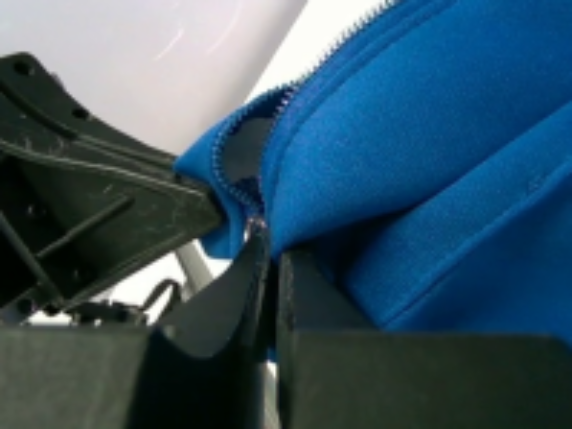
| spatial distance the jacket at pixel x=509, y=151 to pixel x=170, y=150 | 731 millimeters |
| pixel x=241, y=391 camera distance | 57 millimeters |
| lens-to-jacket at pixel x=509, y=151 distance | 136 millimeters |
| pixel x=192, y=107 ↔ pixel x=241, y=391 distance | 784 millimeters |
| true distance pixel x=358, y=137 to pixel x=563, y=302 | 87 millimeters |
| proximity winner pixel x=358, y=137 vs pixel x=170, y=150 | pixel x=358, y=137 |
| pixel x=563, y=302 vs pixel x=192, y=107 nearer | pixel x=563, y=302 |
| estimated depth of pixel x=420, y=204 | 137 millimeters |
